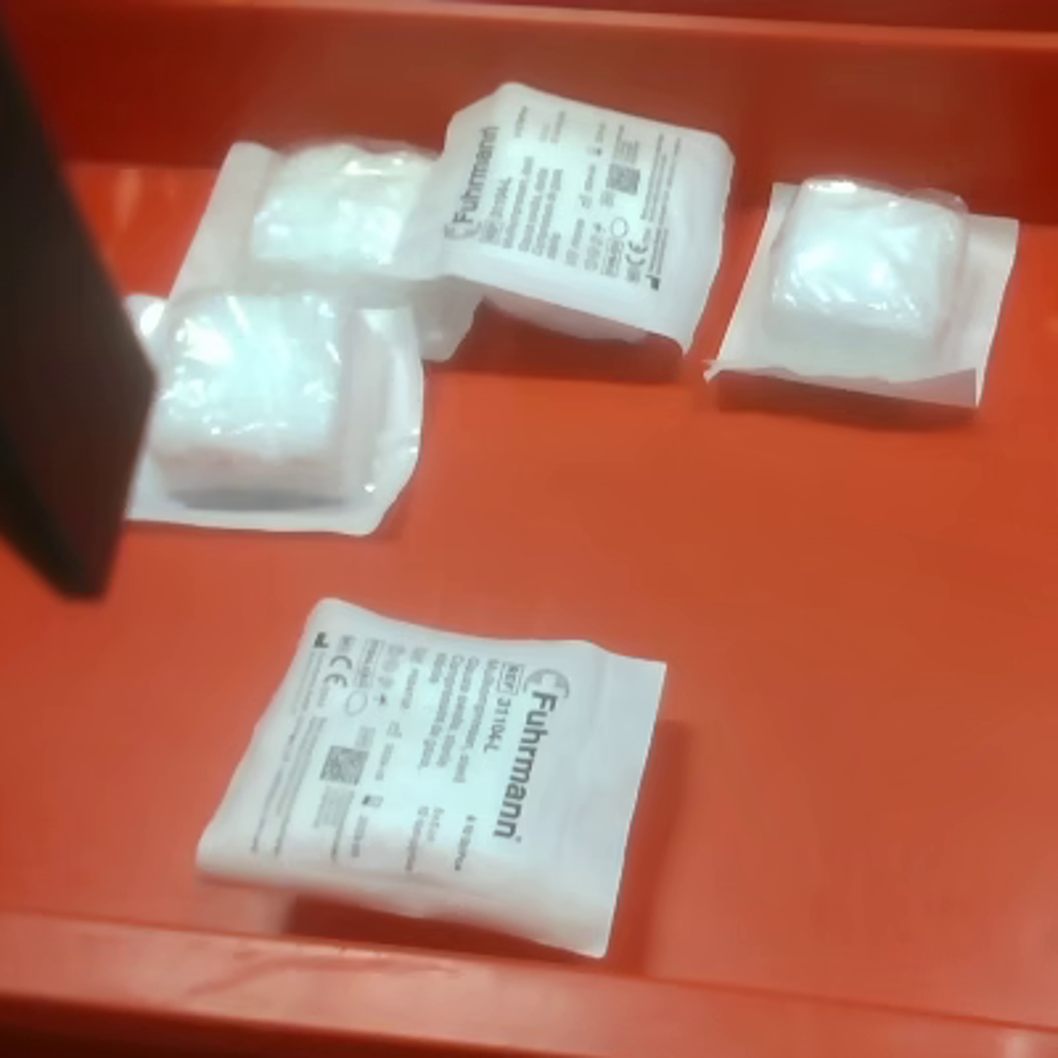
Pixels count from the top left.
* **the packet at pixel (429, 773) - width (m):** 0.08
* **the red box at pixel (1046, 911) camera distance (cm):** 36
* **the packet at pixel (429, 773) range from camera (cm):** 34
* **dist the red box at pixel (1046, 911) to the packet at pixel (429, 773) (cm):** 14
